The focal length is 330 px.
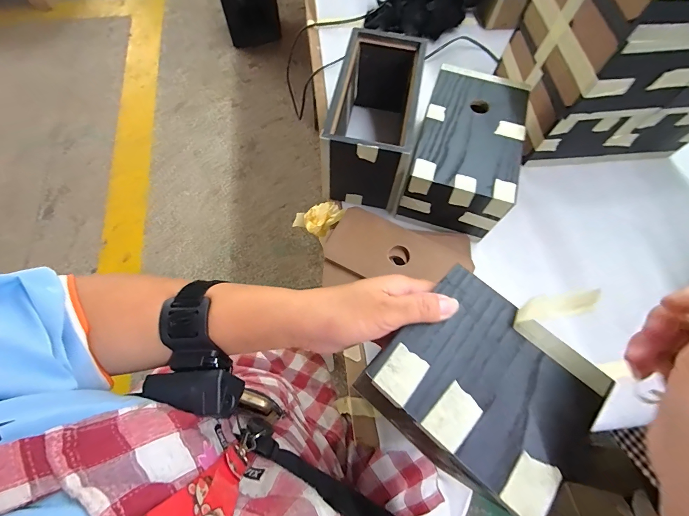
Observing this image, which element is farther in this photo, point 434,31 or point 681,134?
point 434,31

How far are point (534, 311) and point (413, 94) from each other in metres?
0.328

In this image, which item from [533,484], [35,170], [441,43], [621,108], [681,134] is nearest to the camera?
[533,484]

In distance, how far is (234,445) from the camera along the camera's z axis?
0.262 metres

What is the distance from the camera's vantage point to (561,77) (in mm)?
461

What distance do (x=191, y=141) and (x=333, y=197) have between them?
1208 millimetres

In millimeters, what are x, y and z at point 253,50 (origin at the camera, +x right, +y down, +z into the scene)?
(-452, -1037, 1672)

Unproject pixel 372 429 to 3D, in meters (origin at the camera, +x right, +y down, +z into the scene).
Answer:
(0.034, 0.209, 0.407)

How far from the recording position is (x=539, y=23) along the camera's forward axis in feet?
1.622

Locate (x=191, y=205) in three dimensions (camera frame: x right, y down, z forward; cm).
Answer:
(-60.8, -21.0, 133.1)

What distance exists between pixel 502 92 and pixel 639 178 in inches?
11.46

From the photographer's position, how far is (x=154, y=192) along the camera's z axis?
1362 mm

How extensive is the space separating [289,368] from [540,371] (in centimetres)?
41.1

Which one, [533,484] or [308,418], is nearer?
[533,484]

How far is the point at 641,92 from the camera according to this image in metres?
0.429

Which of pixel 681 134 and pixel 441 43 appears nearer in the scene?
pixel 681 134

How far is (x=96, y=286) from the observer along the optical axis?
25.8cm

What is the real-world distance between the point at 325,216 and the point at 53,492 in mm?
411

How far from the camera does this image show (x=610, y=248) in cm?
50.3

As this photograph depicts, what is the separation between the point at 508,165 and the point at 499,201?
52 mm

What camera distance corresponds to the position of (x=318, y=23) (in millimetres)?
684

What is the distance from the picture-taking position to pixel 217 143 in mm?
1458

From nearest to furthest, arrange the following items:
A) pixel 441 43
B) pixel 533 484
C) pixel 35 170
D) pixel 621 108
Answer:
1. pixel 533 484
2. pixel 621 108
3. pixel 441 43
4. pixel 35 170
